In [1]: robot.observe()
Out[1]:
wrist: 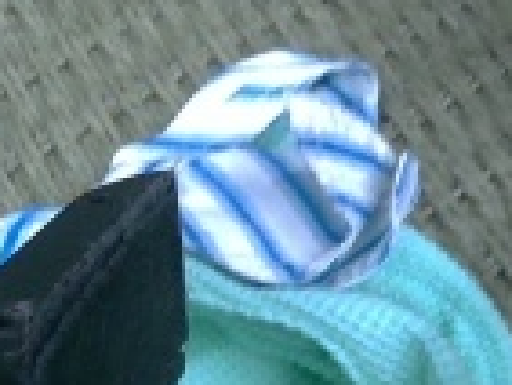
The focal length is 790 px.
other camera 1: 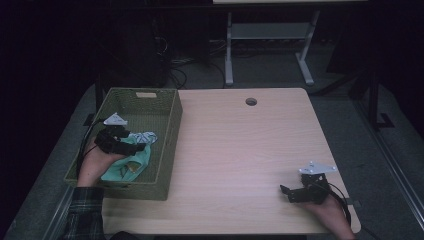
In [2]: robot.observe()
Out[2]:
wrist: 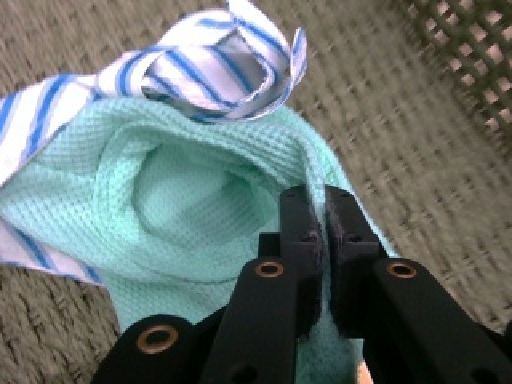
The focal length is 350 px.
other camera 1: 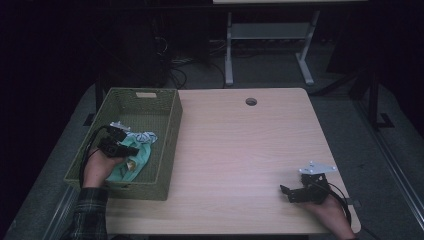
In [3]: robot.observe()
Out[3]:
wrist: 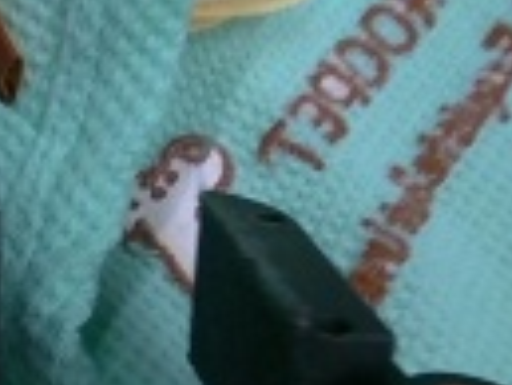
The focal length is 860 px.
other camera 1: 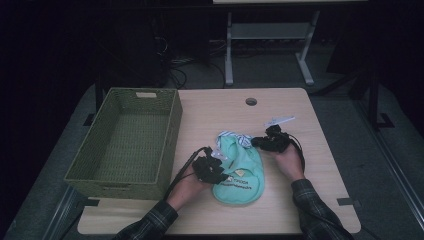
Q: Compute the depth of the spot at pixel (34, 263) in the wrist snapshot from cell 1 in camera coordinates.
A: 81 mm
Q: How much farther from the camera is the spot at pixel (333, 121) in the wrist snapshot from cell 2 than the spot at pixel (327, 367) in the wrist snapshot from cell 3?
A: 89 mm
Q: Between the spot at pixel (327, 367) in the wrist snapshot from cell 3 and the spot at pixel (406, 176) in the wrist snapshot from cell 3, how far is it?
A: 55 mm
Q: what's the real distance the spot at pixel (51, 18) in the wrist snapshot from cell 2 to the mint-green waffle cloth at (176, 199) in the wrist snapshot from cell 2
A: 117 mm
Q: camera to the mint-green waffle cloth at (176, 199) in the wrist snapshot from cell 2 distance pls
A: 141 mm
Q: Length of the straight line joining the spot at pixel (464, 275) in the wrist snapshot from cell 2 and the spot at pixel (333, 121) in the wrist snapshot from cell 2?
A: 94 mm
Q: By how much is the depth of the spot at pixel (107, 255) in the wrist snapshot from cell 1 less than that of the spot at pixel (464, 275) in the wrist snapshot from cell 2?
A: 67 mm
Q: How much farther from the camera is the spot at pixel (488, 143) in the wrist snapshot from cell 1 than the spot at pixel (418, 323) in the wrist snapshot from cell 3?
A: 93 mm
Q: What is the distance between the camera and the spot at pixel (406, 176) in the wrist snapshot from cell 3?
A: 127 mm
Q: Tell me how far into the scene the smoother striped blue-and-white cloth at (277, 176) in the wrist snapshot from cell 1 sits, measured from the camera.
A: 176 mm
